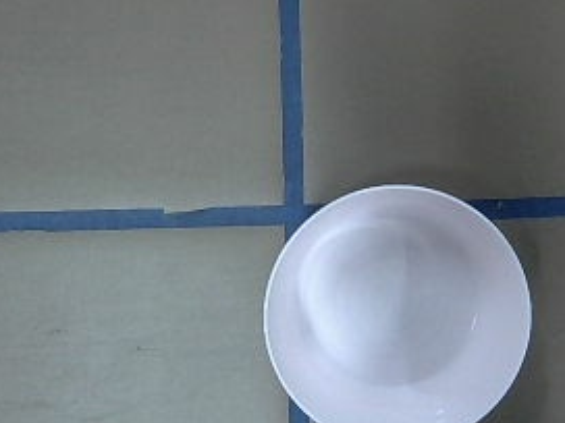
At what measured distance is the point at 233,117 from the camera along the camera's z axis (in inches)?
18.56

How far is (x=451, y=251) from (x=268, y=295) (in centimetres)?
9.3

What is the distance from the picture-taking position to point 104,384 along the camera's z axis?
0.485 m

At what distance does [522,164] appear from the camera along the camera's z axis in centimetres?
46.6

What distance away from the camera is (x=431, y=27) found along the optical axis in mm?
463

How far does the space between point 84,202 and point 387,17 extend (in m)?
0.174

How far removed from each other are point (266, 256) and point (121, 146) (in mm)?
89

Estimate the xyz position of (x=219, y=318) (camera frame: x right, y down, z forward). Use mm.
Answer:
(-31, 53, 480)

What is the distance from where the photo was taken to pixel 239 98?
471 millimetres

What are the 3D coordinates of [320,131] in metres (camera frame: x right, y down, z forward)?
(0.019, -0.039, 0.470)

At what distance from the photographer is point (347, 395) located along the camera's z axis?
0.463 m

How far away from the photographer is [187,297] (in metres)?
0.480

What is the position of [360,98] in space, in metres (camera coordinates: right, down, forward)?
(0.038, -0.055, 0.468)

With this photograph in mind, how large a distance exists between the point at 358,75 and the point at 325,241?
0.271 ft

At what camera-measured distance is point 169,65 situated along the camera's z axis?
1.545 ft

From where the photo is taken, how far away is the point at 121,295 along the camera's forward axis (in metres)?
0.481

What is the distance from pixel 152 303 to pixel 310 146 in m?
0.111

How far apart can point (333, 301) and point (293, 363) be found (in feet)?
0.130
